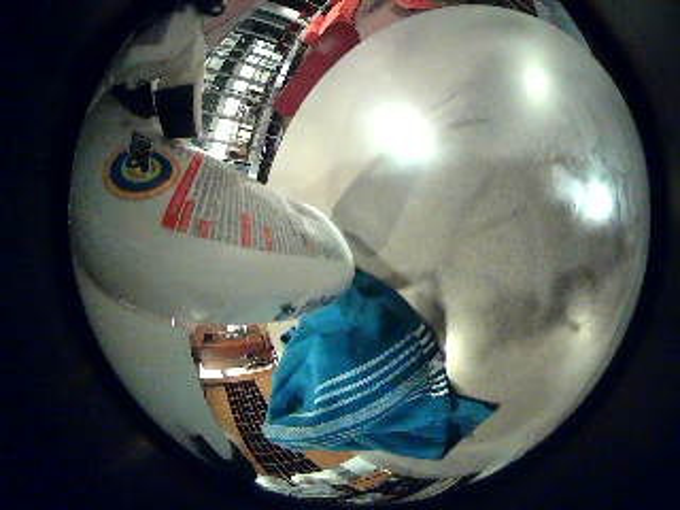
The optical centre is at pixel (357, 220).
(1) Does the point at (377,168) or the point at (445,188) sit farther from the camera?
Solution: point at (377,168)
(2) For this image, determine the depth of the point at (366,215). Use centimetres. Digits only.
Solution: 15.5
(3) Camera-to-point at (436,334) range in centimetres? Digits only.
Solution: 9.2
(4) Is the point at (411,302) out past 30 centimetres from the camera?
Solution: No
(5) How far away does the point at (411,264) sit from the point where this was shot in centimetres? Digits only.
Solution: 11.7
